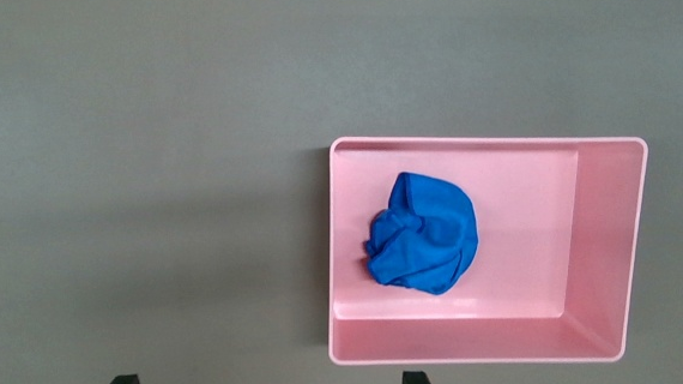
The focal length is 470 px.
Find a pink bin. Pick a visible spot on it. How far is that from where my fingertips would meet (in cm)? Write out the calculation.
Where the fingertips would meet: at (271, 383), depth ≈ 16.4 cm
Pink bin: at (543, 295), depth ≈ 59.4 cm
Ahead = object depth - fingertip depth = 59.4 - 16.4 = 43.0 cm
Right of the fingertips ≈ 32.2 cm
Down from the fingertips ≈ 4.5 cm
Total distance = sqrt(ahead^2 + right^2 + down^2) = sqrt(43.0^2 + 32.2^2 + 4.5^2) = 53.9 cm
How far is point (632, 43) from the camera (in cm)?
54.4
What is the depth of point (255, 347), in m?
0.60
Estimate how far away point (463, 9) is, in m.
0.54
